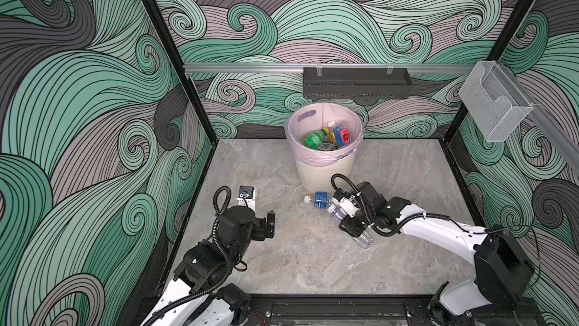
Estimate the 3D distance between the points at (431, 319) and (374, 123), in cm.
80.9
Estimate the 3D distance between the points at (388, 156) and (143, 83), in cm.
99.9
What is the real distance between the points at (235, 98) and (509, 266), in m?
1.075
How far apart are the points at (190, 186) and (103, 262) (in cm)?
45.0
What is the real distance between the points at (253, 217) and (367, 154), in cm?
76.4
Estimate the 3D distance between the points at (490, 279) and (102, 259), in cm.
89.4
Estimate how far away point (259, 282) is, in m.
0.814
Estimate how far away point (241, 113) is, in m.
1.155
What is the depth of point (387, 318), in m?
0.747
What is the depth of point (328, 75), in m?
0.970
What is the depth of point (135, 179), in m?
0.759
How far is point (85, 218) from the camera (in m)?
0.592
